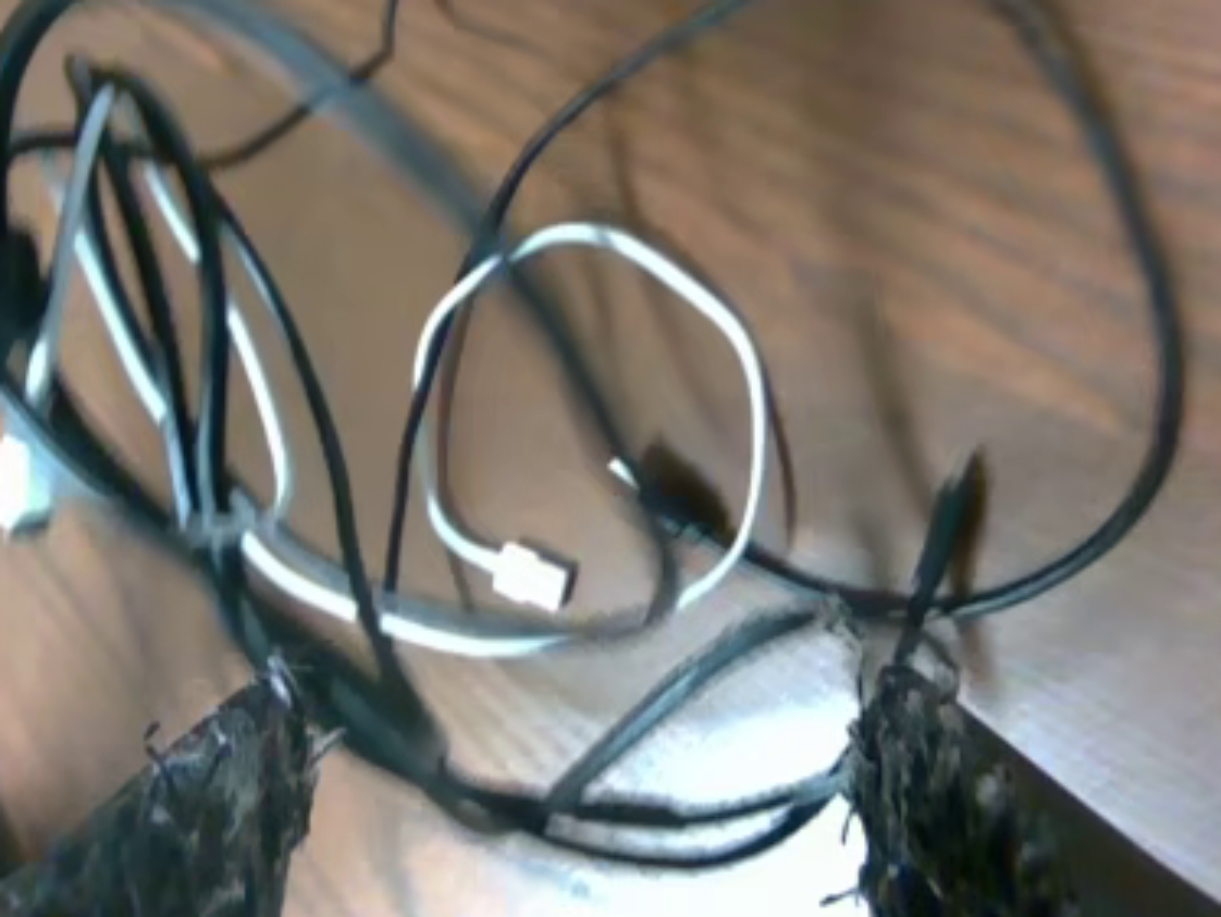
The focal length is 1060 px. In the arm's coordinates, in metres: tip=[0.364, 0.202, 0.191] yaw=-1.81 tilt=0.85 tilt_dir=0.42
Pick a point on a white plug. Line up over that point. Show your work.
White plug: at (533, 579)
Going straight down, the gripper lands at: (1025, 686)
Gap right in the picture ≈ -0.147 m
Gap up in the picture ≈ 0.028 m
Picture right, in the arm's axes = (cos(yaw), sin(yaw)) = (cos(-1.81), sin(-1.81)) = (-0.237, -0.972)
Picture up, in the arm's axes = (-sin(yaw), cos(yaw)) = (0.972, -0.237)
Move = gap right × picture right + gap up × picture up = -0.147 × (-0.237, -0.972) + 0.028 × (0.972, -0.237) = (0.062, 0.136) m
Target = tip + move = (0.364, 0.202) + (0.062, 0.136) = (0.426, 0.338) m
Distance to move = √(0.062² + 0.136²) = 0.149 m
Already lined up (within 0.02 m)? 0.149 ≥ 0.02, so no
